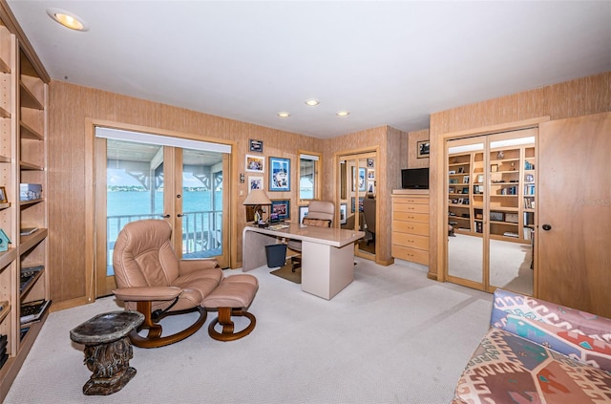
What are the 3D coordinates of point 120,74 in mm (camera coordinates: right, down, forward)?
(-1890, -1309, 2506)

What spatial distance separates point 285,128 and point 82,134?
9.61 feet

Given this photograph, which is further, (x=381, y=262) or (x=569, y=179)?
(x=381, y=262)

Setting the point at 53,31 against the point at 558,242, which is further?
the point at 558,242

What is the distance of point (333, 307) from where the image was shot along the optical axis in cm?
283

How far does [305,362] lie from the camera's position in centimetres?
191

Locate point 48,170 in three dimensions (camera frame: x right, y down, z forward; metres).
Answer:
(-2.79, -0.34, 2.66)

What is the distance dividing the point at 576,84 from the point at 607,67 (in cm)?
26

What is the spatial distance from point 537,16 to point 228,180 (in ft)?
12.8

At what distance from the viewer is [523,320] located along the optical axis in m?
1.56

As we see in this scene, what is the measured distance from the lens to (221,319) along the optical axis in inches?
89.4

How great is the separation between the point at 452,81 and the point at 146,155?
388 centimetres

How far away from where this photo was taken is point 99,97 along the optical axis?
2920 millimetres

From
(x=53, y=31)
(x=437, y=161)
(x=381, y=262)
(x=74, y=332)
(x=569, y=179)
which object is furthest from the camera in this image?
(x=381, y=262)

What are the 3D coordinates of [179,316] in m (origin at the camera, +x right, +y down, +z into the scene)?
(-1.35, 1.22, 2.61)

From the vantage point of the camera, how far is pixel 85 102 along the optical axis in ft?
9.31

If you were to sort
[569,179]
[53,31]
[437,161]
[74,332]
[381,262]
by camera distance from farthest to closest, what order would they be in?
1. [381,262]
2. [437,161]
3. [569,179]
4. [53,31]
5. [74,332]

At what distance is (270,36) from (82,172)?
2667 mm

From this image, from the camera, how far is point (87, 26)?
179 centimetres

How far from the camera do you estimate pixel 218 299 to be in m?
2.13

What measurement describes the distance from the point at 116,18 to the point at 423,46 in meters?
2.31

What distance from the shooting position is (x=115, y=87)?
2.84 m

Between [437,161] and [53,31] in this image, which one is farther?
[437,161]
